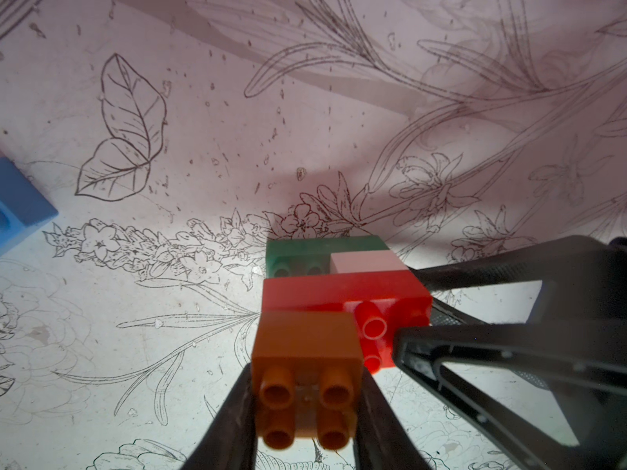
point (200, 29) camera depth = 11cm.
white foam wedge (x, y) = Can't see any white foam wedge.
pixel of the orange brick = (306, 342)
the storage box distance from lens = Can't see any storage box.
